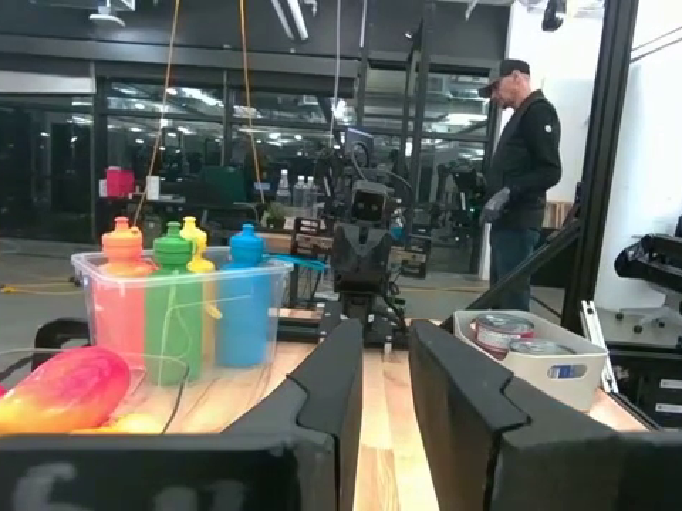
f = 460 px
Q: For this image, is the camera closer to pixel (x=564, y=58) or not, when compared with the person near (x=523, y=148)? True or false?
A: false
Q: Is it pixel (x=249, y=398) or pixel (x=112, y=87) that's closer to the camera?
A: pixel (x=249, y=398)
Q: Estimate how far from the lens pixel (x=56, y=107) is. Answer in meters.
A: about 4.53 m
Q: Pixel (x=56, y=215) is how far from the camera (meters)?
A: about 4.80 m
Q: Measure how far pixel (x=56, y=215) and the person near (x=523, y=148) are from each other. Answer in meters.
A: about 4.64 m
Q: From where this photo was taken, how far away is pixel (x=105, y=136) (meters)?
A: about 4.57 m
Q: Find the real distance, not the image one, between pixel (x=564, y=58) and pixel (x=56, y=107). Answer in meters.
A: about 4.71 m
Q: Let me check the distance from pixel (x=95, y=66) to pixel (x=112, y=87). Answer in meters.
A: about 0.23 m
